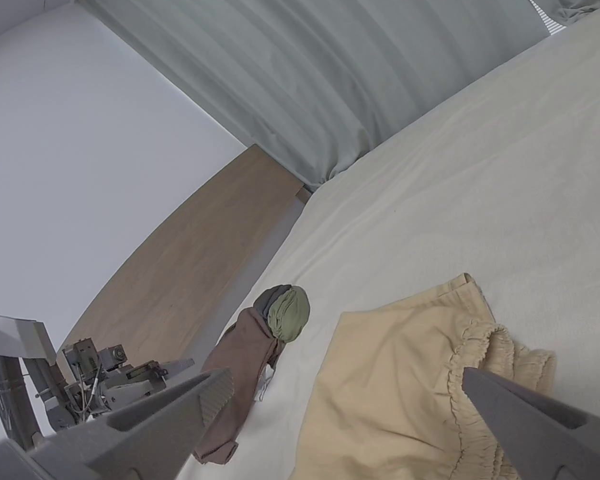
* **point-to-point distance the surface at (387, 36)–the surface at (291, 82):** 50.7 cm
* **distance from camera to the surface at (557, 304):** 13.6 cm
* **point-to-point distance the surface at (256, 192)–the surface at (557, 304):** 132.0 cm
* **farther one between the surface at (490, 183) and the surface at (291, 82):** the surface at (291, 82)
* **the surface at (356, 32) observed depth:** 83.3 cm
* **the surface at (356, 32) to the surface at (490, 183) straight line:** 93.6 cm
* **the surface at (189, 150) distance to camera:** 130.3 cm
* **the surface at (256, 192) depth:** 133.8 cm
